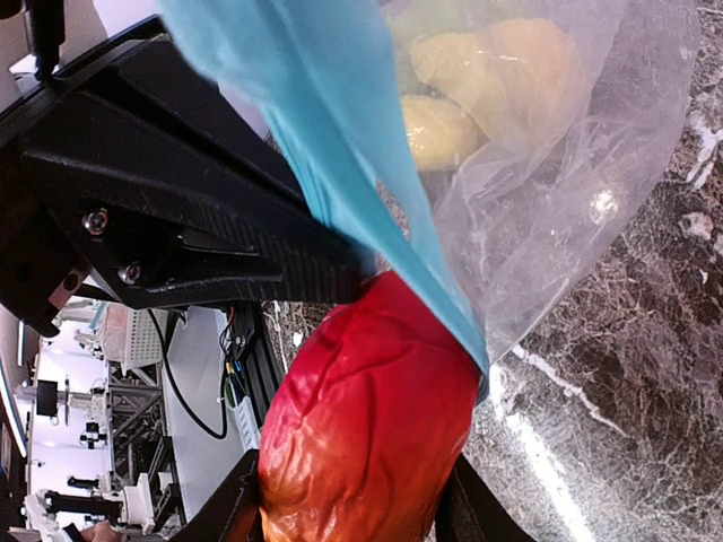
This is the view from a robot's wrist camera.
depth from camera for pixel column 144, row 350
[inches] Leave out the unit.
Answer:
31.7
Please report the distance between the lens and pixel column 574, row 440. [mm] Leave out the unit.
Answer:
152
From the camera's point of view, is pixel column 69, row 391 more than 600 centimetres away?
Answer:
no
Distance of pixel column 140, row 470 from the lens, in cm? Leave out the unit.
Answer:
226.8
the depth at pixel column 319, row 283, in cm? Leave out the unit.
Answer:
7.9
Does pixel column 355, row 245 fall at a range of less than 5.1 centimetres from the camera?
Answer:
no
